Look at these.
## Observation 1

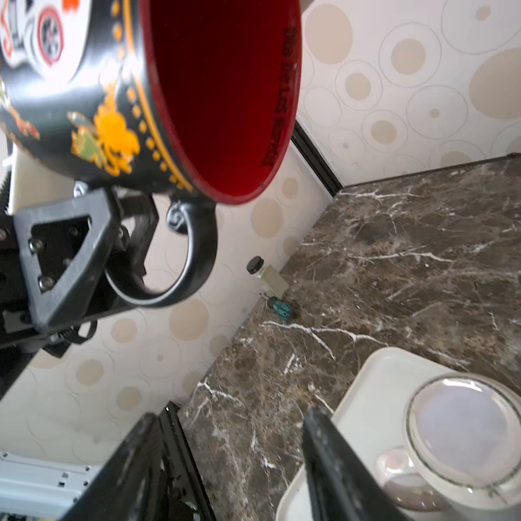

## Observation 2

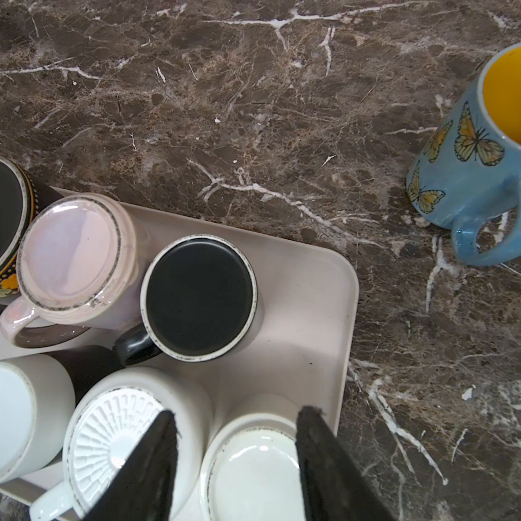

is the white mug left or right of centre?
Left.
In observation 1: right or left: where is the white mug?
Right.
